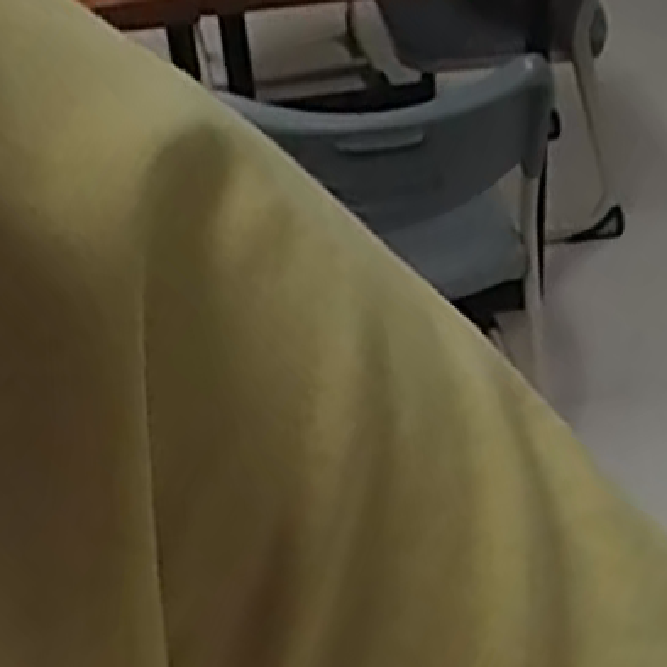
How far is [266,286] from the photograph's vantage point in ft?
0.467

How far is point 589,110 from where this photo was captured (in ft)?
7.226

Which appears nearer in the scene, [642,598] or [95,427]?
[95,427]

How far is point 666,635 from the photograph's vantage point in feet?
0.536

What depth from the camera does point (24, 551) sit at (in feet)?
0.426

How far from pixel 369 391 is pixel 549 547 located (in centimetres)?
3.5

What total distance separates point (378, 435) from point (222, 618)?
2.9 cm

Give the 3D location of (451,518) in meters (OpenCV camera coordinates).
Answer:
(0.015, 0.024, 0.146)

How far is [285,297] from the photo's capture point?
0.468 ft

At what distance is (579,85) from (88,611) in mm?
2191

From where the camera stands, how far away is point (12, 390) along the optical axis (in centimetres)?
12.6

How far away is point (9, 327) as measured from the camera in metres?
0.125

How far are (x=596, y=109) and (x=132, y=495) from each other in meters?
2.189

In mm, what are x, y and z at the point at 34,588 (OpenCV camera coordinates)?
(-34, 29, 131)

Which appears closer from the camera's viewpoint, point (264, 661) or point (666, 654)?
point (264, 661)

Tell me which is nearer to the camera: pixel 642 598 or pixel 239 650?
pixel 239 650

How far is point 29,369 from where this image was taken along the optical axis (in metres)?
0.125

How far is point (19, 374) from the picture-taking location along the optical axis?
0.125m

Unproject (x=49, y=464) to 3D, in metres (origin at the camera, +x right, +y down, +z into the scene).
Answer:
(-0.031, 0.015, 0.127)

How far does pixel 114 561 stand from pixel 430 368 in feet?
0.168
